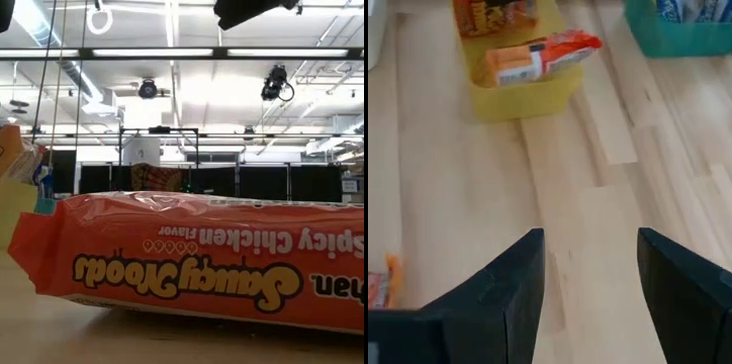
Q: Need the left-right offset of the yellow plastic bin near column 526, row 86 wrt the fingertips. In inches, please. Round it. Use signs: + is left.
A: 2
Q: In the direction the gripper is pointing, how far off is the yellow plastic bin near column 526, row 86 in inches? Round it.
A: 10
Q: In its own camera frame, must the tool tip rise or drop to point straight at the yellow plastic bin near column 526, row 86?
A: up
